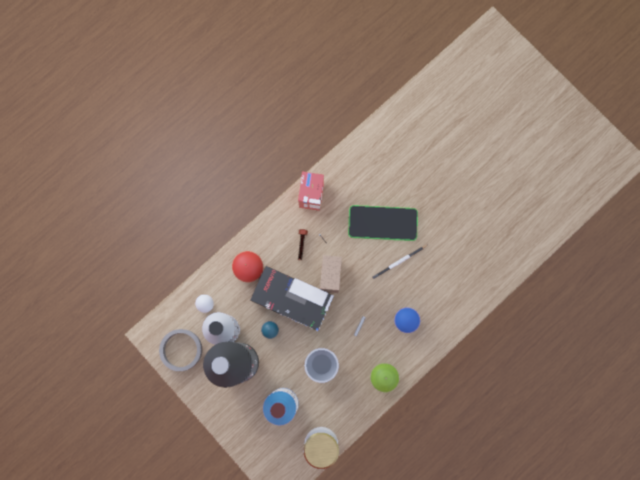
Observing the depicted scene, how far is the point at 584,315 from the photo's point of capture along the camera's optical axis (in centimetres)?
234.5

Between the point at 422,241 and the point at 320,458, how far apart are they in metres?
0.534

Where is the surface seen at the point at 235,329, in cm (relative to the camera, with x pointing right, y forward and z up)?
(-18.2, 156.1, -19.3)

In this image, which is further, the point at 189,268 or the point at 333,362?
the point at 189,268

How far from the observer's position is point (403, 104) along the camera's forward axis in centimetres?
171.8

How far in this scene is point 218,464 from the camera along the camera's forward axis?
2.282 m

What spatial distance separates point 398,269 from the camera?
5.443 ft

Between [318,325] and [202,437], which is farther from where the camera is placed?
[202,437]

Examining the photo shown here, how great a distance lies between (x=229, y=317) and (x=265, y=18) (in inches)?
52.55

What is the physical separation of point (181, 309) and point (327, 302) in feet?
1.108

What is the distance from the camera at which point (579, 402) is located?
7.558 feet

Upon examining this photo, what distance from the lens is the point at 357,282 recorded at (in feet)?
5.431

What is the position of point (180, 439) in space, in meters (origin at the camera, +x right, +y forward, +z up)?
(-0.441, 2.295, -0.631)

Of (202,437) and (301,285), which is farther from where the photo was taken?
(202,437)

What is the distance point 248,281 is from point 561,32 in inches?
60.82

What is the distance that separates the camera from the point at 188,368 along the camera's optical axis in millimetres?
1605

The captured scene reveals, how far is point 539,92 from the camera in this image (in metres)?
1.720

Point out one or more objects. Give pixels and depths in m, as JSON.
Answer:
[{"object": "bottle", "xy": [230, 364], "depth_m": 1.348}]
